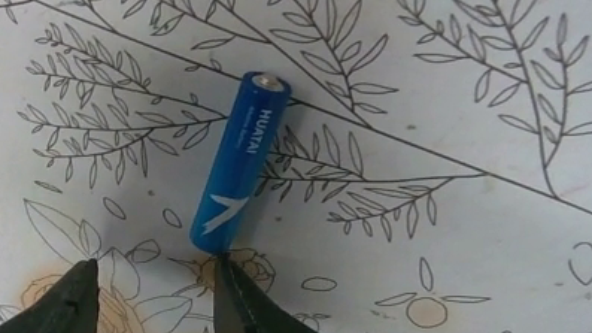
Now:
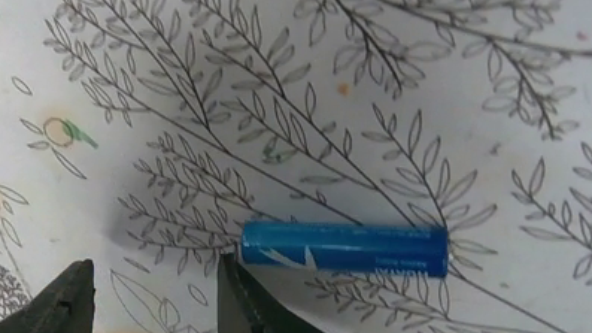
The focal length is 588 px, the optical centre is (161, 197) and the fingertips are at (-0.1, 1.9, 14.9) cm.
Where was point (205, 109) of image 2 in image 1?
out of view
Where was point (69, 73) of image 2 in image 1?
out of view
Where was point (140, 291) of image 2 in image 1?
[57, 218]
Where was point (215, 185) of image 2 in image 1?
[110, 74]
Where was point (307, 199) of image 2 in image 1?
[203, 69]
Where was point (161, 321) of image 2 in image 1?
[83, 248]
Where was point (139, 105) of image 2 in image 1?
out of view
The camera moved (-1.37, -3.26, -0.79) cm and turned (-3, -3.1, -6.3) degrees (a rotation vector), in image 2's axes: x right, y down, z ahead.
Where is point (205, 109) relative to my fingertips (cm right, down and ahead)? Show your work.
Same point in image 1: out of view, so can't triangulate
Depth ≈ 12.9 cm
Right of the camera = (x - centre x) * depth / focal length = (205 - 161) * 12.9 / 588 = 1.0 cm
Down from the camera = (y - centre y) * depth / focal length = (109 - 197) * 12.9 / 588 = -1.9 cm
From the fingertips = (right, down, depth) - fingertips = (1.0, -1.9, 12.9) - (-0.1, 1.9, 14.9) = (1.1, -3.8, -2.0) cm
Is that point where the fingertips would close? no
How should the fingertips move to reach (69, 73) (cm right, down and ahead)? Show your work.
Same point in image 1: out of view, so can't triangulate
Depth ≈ 13.9 cm
Right of the camera = (x - centre x) * depth / focal length = (69 - 161) * 13.9 / 588 = -2.2 cm
Down from the camera = (y - centre y) * depth / focal length = (73 - 197) * 13.9 / 588 = -2.9 cm
From the fingertips = (right, down, depth) - fingertips = (-2.2, -2.9, 13.9) - (-0.1, 1.9, 14.9) = (-2.1, -4.8, -1.0) cm
Is that point where the fingertips would close? no
